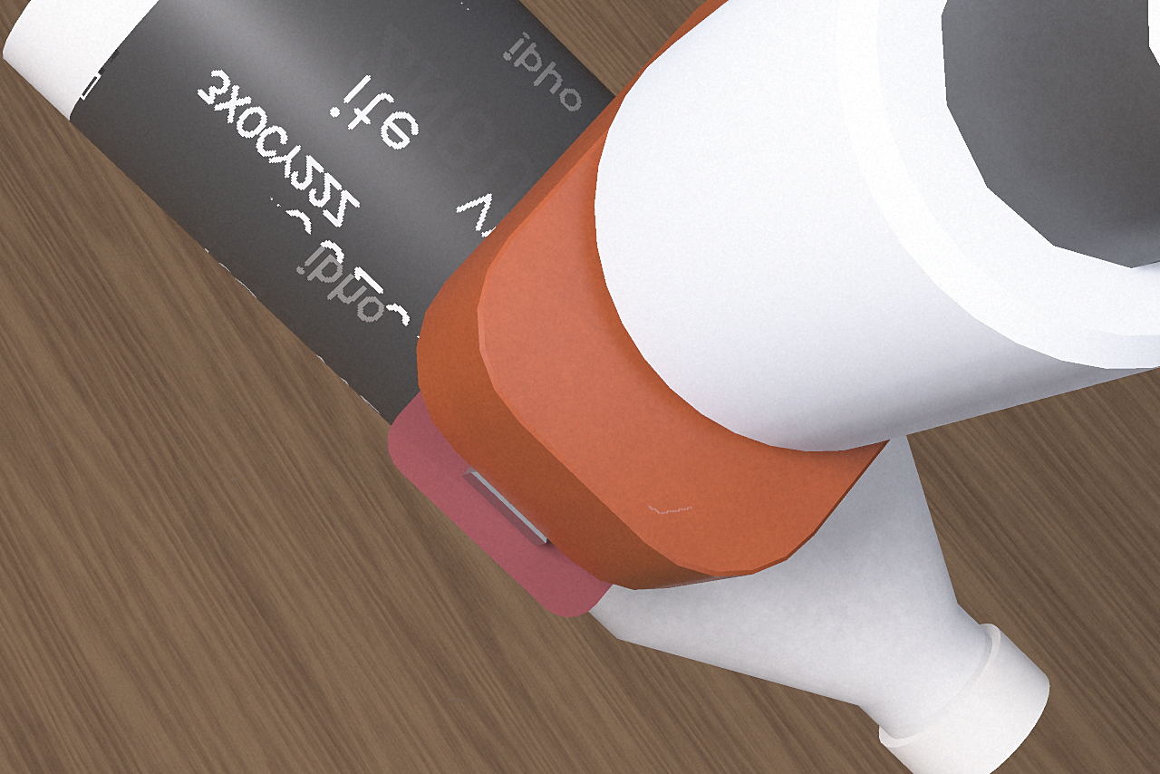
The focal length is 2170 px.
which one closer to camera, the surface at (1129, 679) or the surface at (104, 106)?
the surface at (104, 106)
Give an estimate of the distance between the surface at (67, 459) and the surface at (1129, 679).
around 26.5 inches
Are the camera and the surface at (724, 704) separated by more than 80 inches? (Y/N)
N
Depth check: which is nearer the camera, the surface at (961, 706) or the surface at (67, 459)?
the surface at (961, 706)
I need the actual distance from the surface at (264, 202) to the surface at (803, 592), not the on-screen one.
around 4.3 inches
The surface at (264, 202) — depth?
around 13.7 inches
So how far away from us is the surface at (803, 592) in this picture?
around 14.3 inches
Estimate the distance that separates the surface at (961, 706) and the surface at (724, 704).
around 35.8 inches
